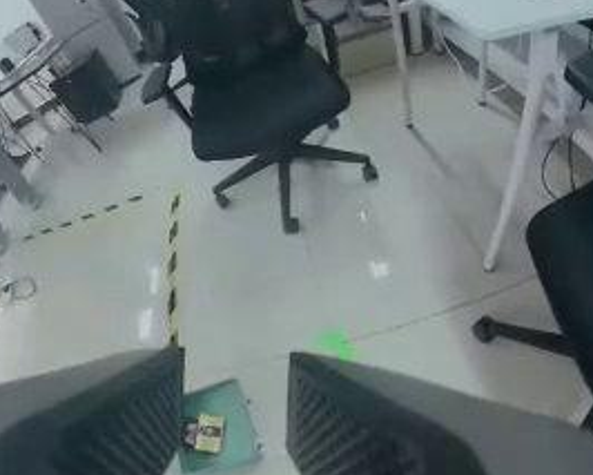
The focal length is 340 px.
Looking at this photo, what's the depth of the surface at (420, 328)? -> Around 95.6 cm
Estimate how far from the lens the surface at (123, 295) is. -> Around 129.5 cm
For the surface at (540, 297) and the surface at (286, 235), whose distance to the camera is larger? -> The surface at (286, 235)
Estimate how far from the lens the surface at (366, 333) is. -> Around 99.1 cm
